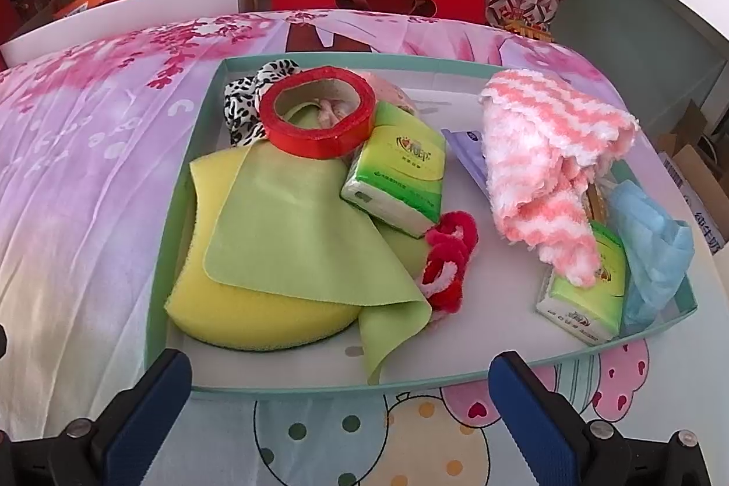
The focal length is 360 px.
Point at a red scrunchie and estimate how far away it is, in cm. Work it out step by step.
Position in the image: (450, 259)
Opposite edges: (427, 255), (468, 266)
Span in pixels = √((468 - 427)² + (266 - 255)²) = 42 px
Real span ≈ 1.9 cm
Depth = focal length × real span / span in pixels = 360 × 1.9 / 42 = 16.3 cm
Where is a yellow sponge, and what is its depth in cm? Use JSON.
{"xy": [243, 309], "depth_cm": 12.9}
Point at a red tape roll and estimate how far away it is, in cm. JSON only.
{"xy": [316, 111], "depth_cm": 18.4}
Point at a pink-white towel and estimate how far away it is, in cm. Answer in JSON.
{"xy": [546, 163], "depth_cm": 15.5}
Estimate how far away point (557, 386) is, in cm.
14.1
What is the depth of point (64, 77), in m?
0.273
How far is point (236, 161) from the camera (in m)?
0.165
